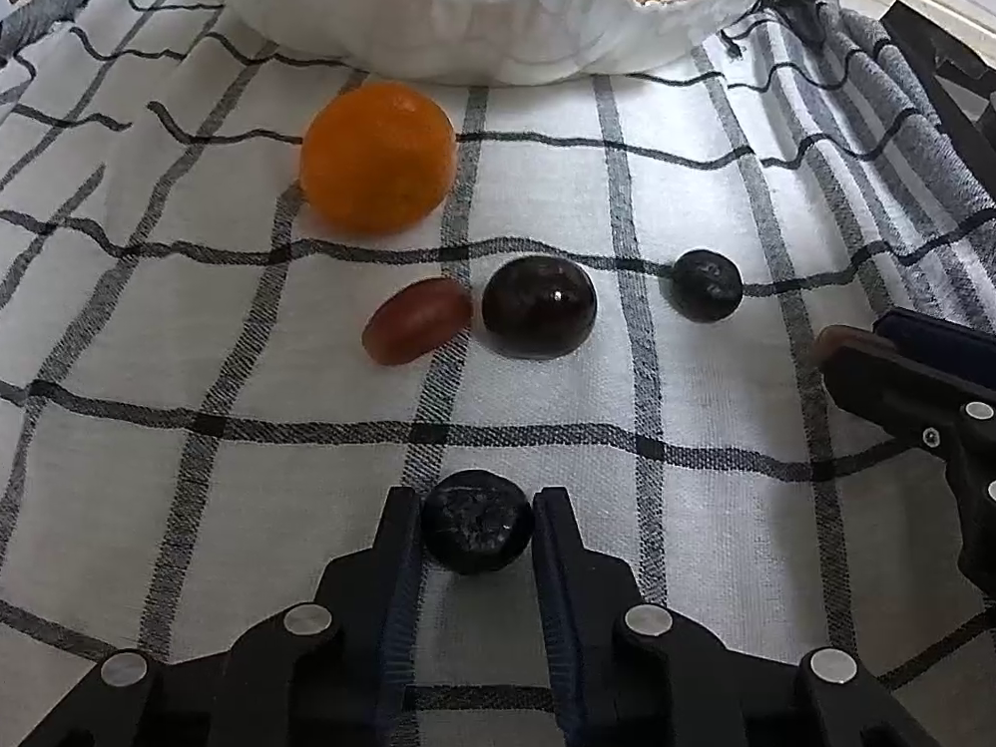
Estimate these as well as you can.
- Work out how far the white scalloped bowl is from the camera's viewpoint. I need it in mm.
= 163
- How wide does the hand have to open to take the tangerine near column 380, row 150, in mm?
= 43
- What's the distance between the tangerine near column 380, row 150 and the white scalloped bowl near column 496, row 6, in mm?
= 59
